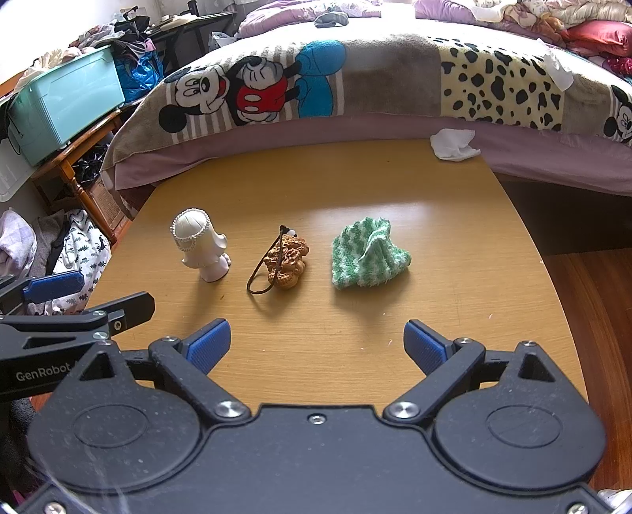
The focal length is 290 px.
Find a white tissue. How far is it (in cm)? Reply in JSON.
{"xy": [452, 144], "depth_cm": 43.7}
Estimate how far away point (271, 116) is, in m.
0.477
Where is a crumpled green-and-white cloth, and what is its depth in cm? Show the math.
Position in the image: (367, 253)
Endpoints: (331, 273), (391, 240)
Size in the image = sqrt((391 - 331)**2 + (273 - 240)**2) = 68 px
Physical size ~ 7.0 cm
Depth = focal length * physical size / size in the image = 290 * 7.0 / 68 = 29.9 cm
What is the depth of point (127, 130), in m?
0.455
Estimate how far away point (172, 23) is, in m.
0.965
